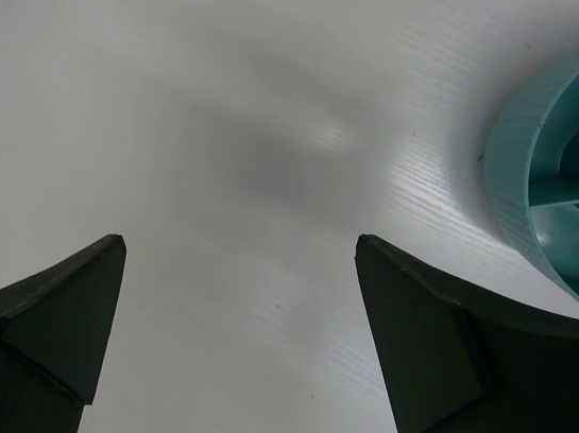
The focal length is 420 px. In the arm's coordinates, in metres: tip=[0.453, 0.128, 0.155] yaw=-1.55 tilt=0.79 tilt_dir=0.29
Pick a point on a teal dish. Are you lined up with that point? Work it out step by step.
Teal dish: pixel (532, 145)
Where the gripper would land if it went straight down: (298, 190)
Gap right in the image ≈ 0.119 m
Gap up in the image ≈ 0.034 m
Image right, in the arm's axes = (cos(yaw), sin(yaw)) = (cos(-1.55), sin(-1.55)) = (0.021, -1.000)
Image up, in the arm's axes = (-sin(yaw), cos(yaw)) = (1.000, 0.021)
Move = gap right · image right + gap up · image up = 0.119 · (0.021, -1.000) + 0.034 · (1.000, 0.021) = (0.036, -0.118) m
Goal = tip + move = (0.453, 0.128) + (0.036, -0.118) = (0.489, 0.010) m
Distance to move = √(0.036² + (-0.118)²) = 0.123 m
Lined up (within 0.02 m)? 0.123 ≥ 0.02, so no
